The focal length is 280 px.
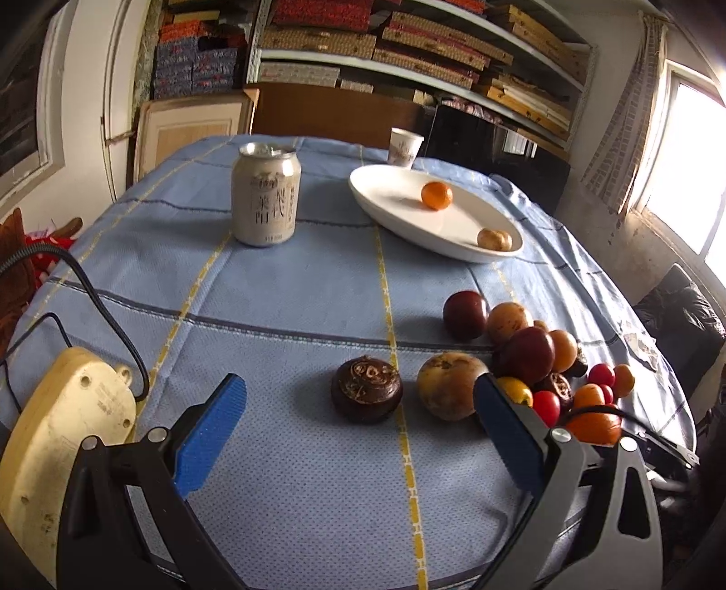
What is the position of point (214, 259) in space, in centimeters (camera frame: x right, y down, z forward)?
(-13.2, -3.6, 22.9)

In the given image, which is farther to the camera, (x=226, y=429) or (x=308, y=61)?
(x=308, y=61)

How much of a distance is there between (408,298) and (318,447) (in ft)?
0.500

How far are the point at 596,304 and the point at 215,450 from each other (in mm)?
486

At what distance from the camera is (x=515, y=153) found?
1212 millimetres

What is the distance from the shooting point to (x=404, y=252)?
0.300 meters

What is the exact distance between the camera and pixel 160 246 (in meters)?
0.223

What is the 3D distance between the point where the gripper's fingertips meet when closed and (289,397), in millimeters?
53

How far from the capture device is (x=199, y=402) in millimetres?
136

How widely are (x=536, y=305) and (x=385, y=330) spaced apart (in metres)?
0.211

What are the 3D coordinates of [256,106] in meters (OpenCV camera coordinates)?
(-0.496, -0.932, 1.050)

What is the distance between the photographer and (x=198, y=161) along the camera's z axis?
396 mm

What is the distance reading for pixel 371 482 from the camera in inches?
4.86

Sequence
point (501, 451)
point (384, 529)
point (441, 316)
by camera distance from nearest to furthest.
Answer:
point (501, 451)
point (384, 529)
point (441, 316)

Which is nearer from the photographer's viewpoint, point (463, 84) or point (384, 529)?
point (384, 529)

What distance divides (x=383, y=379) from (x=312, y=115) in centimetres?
136.9

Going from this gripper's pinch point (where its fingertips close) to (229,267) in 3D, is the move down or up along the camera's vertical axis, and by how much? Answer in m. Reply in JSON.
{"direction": "up", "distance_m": 0.062}

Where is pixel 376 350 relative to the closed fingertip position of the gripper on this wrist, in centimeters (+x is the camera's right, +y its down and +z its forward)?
(1.3, 0.1, 6.5)

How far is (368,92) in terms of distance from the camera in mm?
1094

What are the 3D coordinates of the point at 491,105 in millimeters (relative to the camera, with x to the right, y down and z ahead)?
(730, -1069, 1136)

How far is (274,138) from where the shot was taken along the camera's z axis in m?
0.588

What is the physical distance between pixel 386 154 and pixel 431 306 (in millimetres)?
530

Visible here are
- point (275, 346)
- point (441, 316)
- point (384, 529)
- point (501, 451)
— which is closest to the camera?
point (501, 451)

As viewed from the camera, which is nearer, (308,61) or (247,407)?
(247,407)

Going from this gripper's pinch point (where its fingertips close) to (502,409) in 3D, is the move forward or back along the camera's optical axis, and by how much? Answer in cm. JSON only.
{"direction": "back", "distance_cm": 4.3}

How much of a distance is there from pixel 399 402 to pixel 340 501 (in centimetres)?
6.7

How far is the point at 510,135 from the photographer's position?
1.151 meters
